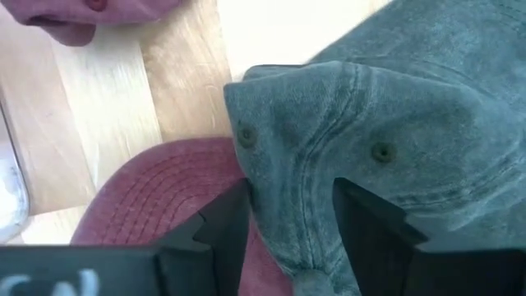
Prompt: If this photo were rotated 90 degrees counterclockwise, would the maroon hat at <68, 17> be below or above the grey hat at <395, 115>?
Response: below

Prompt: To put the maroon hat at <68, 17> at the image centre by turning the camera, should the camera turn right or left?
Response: left

